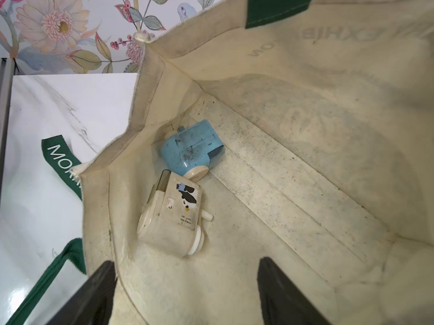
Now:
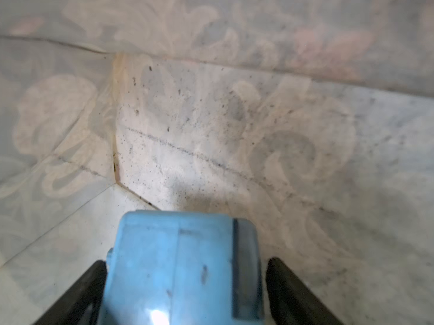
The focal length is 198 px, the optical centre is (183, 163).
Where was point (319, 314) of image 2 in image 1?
on the gripper
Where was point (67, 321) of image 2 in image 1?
on the gripper
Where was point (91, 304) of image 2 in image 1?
on the gripper
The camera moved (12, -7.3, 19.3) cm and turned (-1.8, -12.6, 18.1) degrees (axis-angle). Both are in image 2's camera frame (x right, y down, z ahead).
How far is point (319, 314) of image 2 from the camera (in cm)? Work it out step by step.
Match in image 1: it moves with the camera, so can't triangulate
Depth ≈ 6.3 cm
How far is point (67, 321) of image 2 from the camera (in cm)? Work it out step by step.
Match in image 1: it moves with the camera, so can't triangulate
Depth ≈ 6.6 cm
